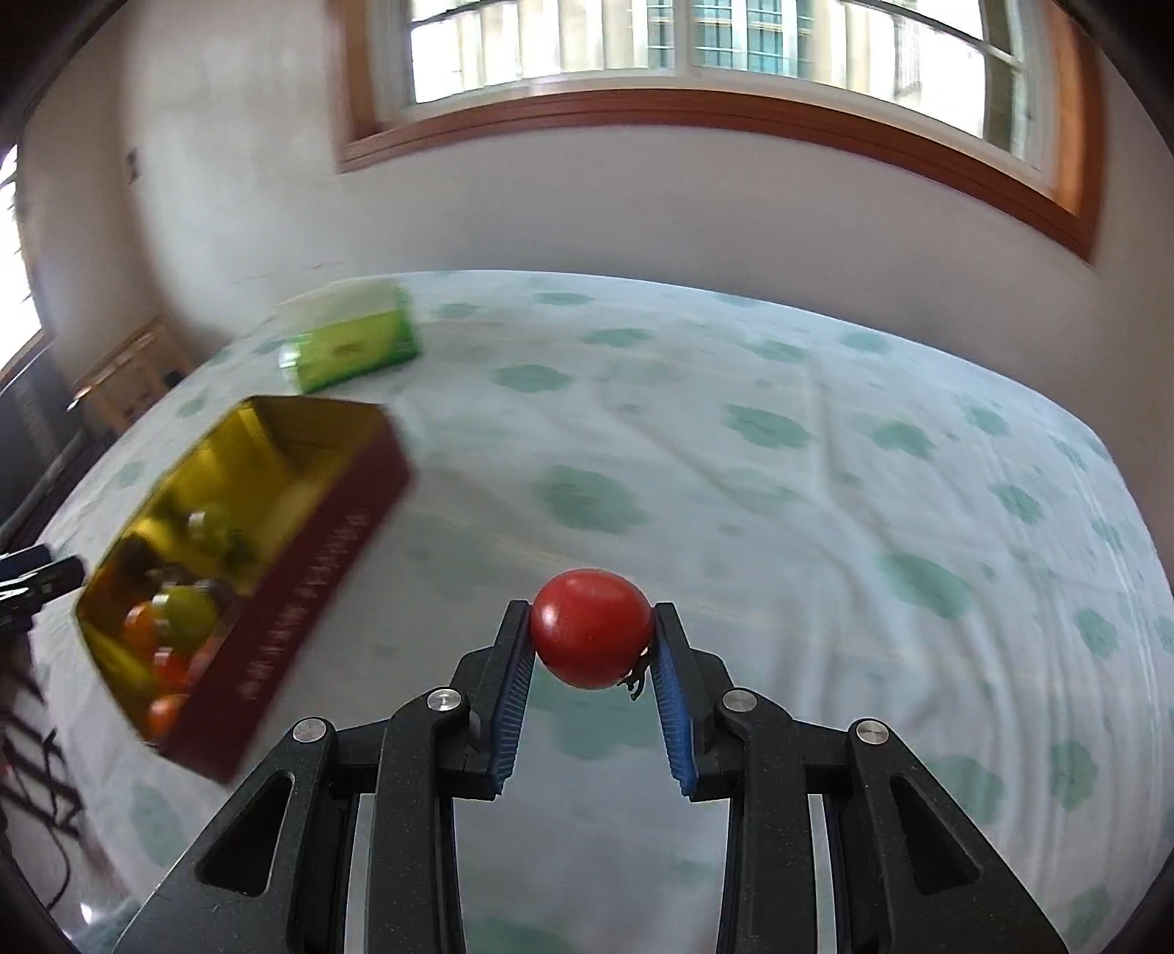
If this camera image were flipped horizontally twice, which side of the red tomato at pixel (588, 617) would the green tissue pack be on: left or right?
Answer:
Left.
Which of the red tomato at pixel (588, 617) or the green tissue pack could be slid right, as the camera sees it, without getting any closer to the other?
Answer:
The red tomato.
